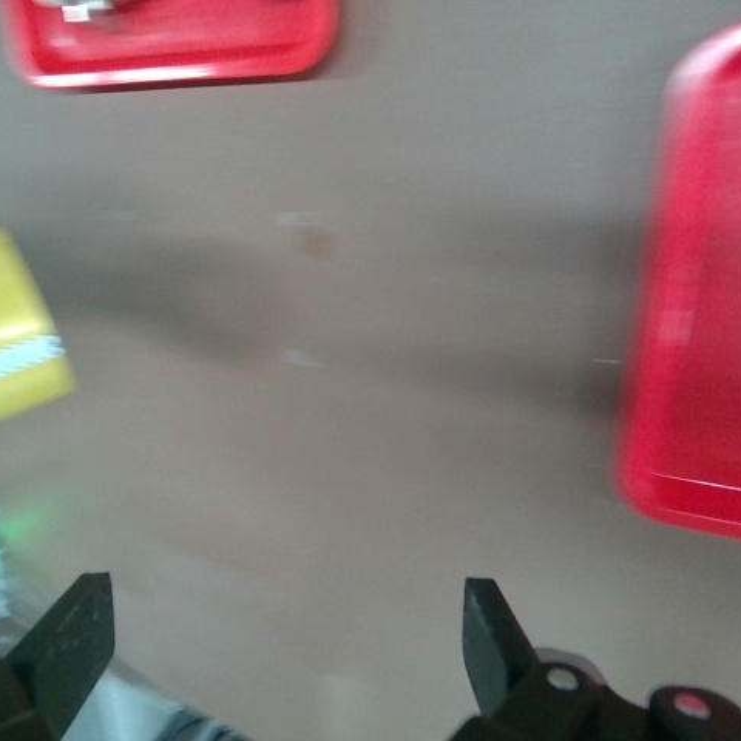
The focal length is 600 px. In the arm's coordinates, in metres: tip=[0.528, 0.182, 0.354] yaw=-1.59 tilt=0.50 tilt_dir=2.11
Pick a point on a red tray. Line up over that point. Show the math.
Red tray: at (723, 425)
Going straight down, the gripper lands at: (508, 296)
Error right in the image ≈ 0.162 m
Error up in the image ≈ -0.079 m
Image right, in the arm's axes = (cos(yaw), sin(yaw)) = (cos(-1.59), sin(-1.59)) = (-0.019, -1.000)
Image up, in the arm's axes = (-sin(yaw), cos(yaw)) = (1.000, -0.019)
Move = error right × image right + error up × image up = 0.162 × (-0.019, -1.000) + (-0.079) × (1.000, -0.019) = (-0.082, -0.160) m
Target = tip + move = (0.528, 0.182) + (-0.082, -0.160) = (0.446, 0.022) m
Distance to move = √((-0.082)² + (-0.160)²) = 0.180 m
Already lined up (within 0.02 m)? 0.180 ≥ 0.02, so no
